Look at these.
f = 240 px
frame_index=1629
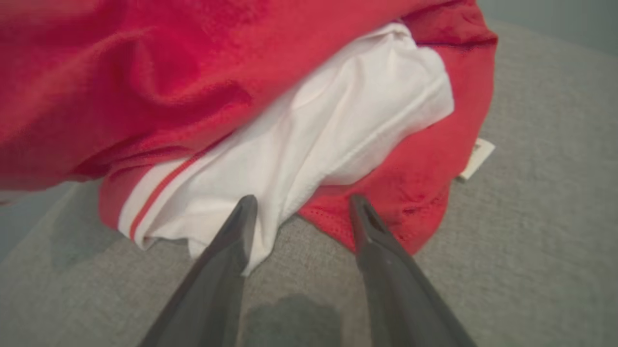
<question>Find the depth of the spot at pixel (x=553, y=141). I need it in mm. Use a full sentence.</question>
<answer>The camera sees the spot at pixel (x=553, y=141) at a depth of 115mm.</answer>
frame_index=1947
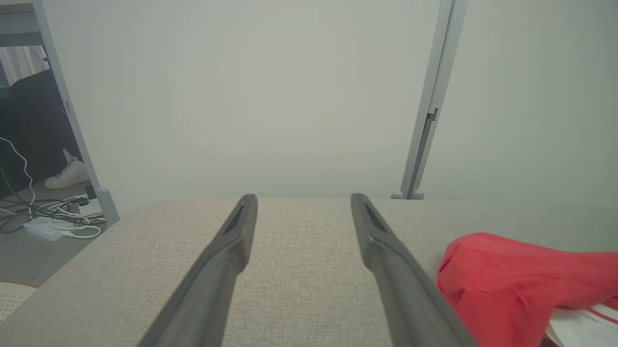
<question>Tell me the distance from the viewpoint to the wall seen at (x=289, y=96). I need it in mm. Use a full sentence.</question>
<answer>Along the camera's viewing axis, the wall seen at (x=289, y=96) is 638mm out.</answer>
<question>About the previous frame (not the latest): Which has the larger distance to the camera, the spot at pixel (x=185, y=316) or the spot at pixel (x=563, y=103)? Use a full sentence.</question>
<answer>Checking the spot at pixel (x=185, y=316) against the spot at pixel (x=563, y=103), the farther from the camera turns out to be the spot at pixel (x=563, y=103).</answer>
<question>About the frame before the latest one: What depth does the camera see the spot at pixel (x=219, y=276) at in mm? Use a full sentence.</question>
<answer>Looking through the camera, the spot at pixel (x=219, y=276) is about 66mm away.</answer>
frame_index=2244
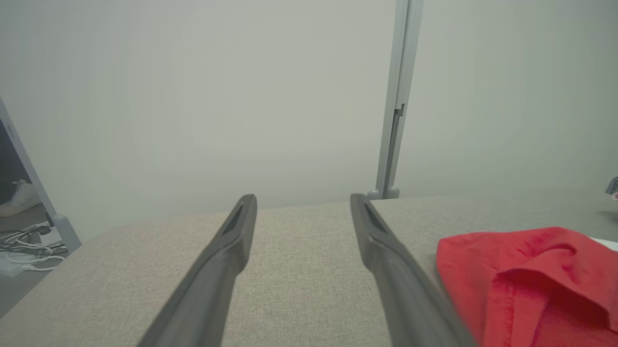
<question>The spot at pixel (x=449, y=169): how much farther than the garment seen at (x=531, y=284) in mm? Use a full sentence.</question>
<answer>The additional distance from the camera to the spot at pixel (x=449, y=169), beyond the garment seen at (x=531, y=284), is 611mm.</answer>
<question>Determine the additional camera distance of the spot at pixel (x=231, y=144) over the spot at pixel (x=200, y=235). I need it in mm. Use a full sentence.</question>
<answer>The spot at pixel (x=231, y=144) sits deeper in the scene than the spot at pixel (x=200, y=235), by 281mm.</answer>
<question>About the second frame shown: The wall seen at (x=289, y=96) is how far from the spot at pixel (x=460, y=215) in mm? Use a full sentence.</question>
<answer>distance from the spot at pixel (x=460, y=215) to the wall seen at (x=289, y=96) is roughly 488mm</answer>
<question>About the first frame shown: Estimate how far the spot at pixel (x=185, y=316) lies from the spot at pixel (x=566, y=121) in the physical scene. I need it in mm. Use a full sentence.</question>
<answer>Measured point to point, the spot at pixel (x=566, y=121) and the spot at pixel (x=185, y=316) are 194mm apart.</answer>
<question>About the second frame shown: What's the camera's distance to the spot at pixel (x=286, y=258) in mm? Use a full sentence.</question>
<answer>The distance between the lens and the spot at pixel (x=286, y=258) is 294mm.</answer>
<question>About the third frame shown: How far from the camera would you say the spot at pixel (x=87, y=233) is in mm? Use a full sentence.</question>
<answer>The distance from the camera to the spot at pixel (x=87, y=233) is 705mm.</answer>
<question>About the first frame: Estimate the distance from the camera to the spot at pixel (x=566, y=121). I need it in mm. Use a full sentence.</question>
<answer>The camera is separated from the spot at pixel (x=566, y=121) by 123mm.</answer>
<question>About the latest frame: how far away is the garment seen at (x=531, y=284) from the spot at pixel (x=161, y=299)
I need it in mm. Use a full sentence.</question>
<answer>The direct distance between the spot at pixel (x=161, y=299) and the garment seen at (x=531, y=284) works out to 338mm.</answer>
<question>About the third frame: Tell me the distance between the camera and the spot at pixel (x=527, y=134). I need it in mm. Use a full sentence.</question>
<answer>From where the picture was taken, the spot at pixel (x=527, y=134) is about 746mm away.</answer>
